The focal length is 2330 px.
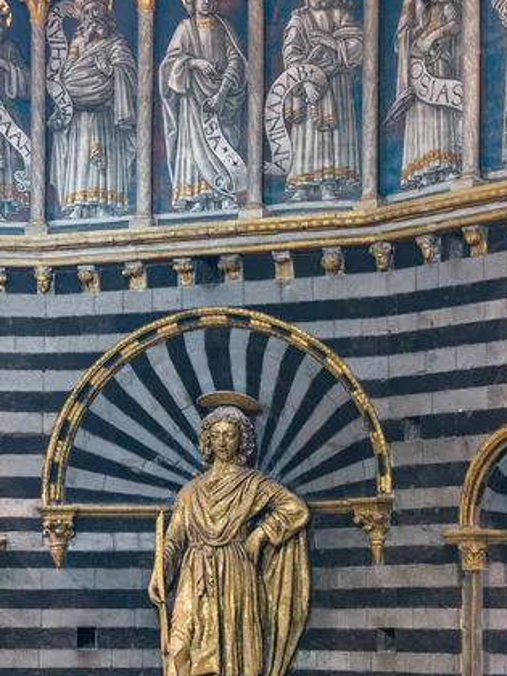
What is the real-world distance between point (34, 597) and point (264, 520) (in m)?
2.28

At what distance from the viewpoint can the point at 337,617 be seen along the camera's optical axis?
64.6 ft

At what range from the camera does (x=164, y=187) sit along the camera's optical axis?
68.1 feet

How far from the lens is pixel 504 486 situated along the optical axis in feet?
62.0

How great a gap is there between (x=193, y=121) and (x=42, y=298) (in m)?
2.08

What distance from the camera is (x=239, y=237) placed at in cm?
2023

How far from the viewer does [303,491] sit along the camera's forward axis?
65.7ft

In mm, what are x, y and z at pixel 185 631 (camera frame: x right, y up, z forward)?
(-559, -2430, 19195)

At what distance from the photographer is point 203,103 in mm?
20640

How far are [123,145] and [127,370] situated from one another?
2.06m

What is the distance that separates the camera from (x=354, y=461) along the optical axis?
1970cm

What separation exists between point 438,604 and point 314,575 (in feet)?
4.38

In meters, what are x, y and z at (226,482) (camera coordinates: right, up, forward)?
(-0.23, -1.21, 19.59)

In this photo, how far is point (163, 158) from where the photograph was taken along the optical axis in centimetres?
2080

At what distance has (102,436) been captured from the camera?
20.5m

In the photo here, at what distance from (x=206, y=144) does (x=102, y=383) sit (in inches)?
91.2

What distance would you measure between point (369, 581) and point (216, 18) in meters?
5.20

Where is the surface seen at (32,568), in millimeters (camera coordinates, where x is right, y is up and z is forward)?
(-1935, -2027, 20361)
